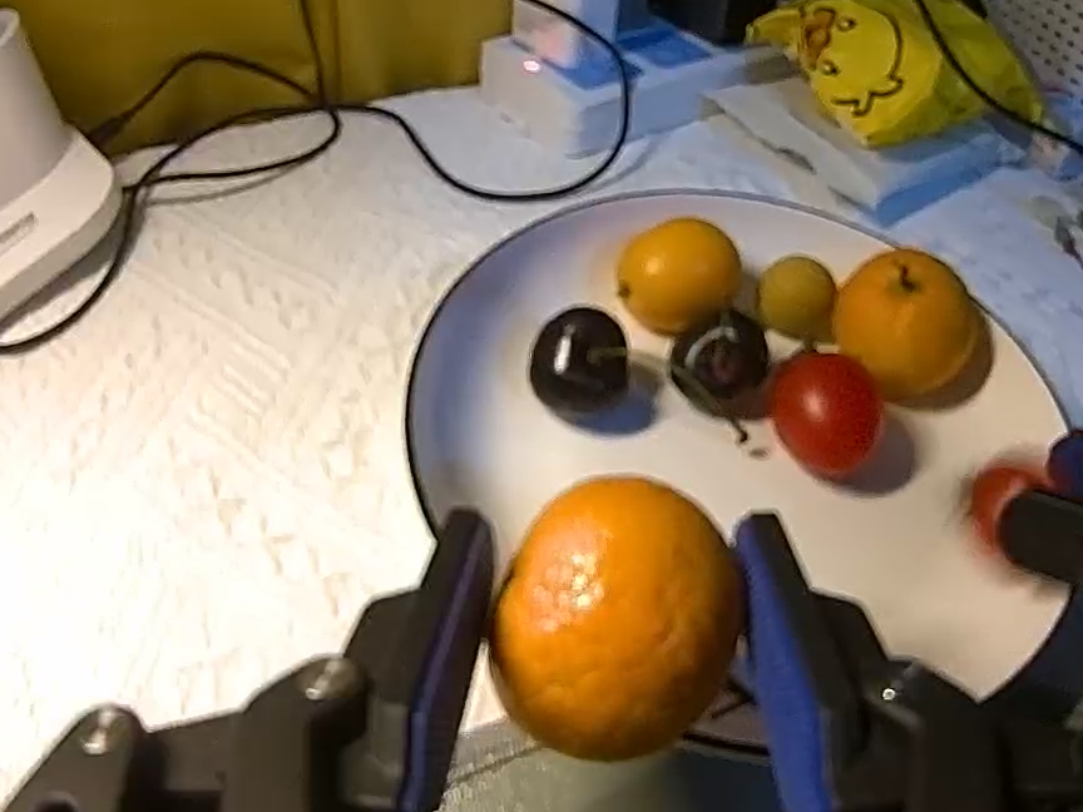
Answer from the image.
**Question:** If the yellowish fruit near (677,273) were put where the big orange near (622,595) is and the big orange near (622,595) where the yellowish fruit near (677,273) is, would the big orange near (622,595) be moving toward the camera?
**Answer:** no

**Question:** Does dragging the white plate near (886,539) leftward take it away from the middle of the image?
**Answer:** no

